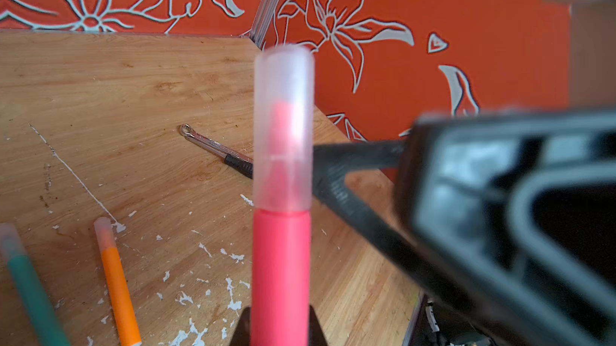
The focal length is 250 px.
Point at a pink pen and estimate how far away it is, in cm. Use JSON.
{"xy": [284, 64], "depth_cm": 5.7}
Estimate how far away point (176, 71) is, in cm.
51.1
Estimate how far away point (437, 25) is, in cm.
54.0
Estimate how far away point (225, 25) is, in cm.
71.0
